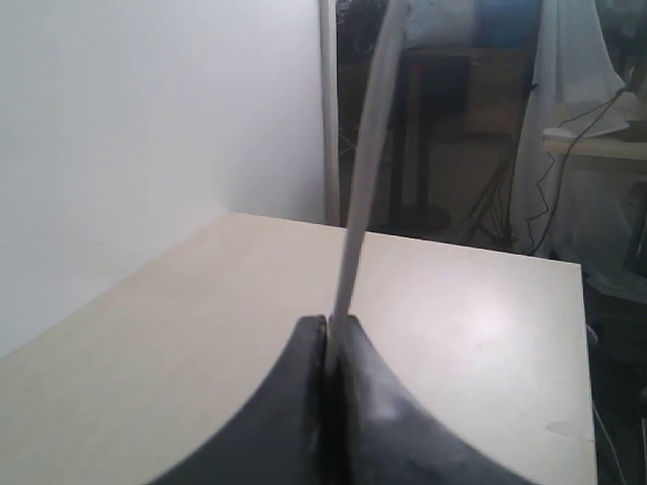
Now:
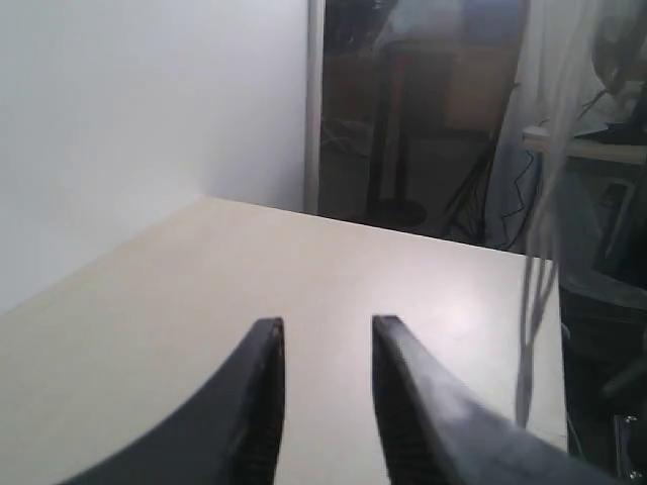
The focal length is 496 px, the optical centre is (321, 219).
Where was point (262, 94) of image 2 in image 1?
[280, 110]
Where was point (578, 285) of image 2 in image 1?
[610, 286]
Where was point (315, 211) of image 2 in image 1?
[338, 221]
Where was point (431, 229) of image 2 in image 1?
[454, 234]
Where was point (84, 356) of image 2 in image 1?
[119, 372]
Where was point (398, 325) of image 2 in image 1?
on the gripper
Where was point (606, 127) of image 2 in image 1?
[627, 125]
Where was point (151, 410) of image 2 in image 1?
[184, 423]
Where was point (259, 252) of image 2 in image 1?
[282, 265]
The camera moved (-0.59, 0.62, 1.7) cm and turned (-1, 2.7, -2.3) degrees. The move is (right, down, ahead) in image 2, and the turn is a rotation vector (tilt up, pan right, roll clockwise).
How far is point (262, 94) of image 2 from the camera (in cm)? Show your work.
Same point in image 1: (280, 110)
Lens distortion: small
With the camera's turn undone = (280, 110) rotated by (1, -2.7, 2.3) degrees = (261, 98)
Shift in y = 98 − 94 = 4 px, too small to triangulate
Depth by eye ≈ 122.3 cm
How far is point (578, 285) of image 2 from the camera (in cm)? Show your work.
Same point in image 1: (610, 286)
Lens distortion: small
With the camera's turn undone = (610, 286) rotated by (1, -2.7, 2.3) degrees = (576, 286)
Shift in x = 576 − 578 = -2 px, too small to triangulate
Depth by eye ≈ 204.8 cm
